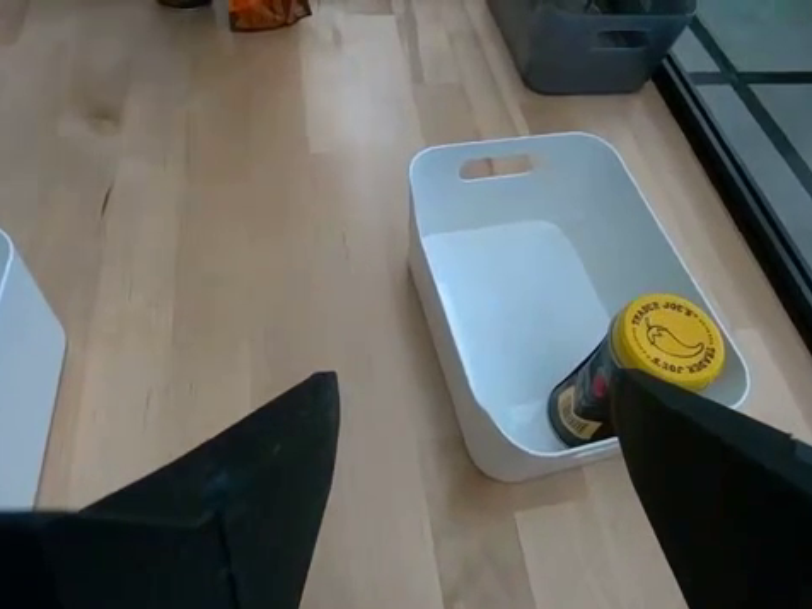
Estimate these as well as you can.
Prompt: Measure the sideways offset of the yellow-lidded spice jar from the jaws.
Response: Right 9.8 centimetres.

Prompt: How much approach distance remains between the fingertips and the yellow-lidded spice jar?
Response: 12.9 centimetres.

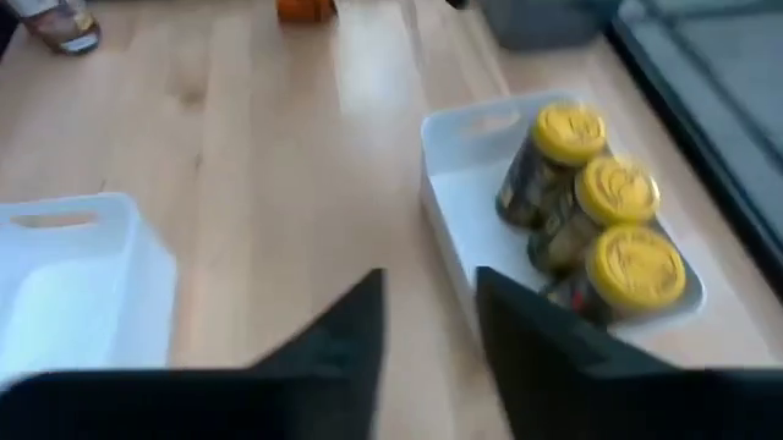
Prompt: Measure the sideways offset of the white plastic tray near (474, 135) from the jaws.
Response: Right 6.0 centimetres.

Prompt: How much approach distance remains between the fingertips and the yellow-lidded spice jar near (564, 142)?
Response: 16.1 centimetres.

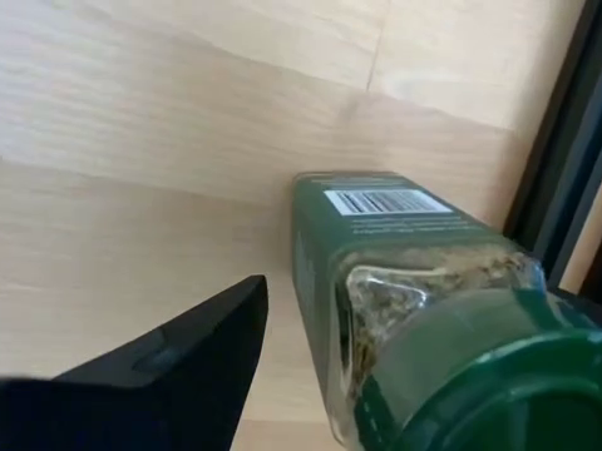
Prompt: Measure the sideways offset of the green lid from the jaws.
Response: Right 0.9 centimetres.

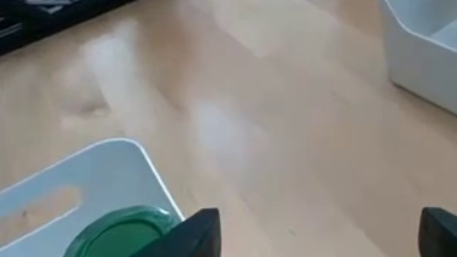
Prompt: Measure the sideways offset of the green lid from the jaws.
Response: Left 7.0 centimetres.

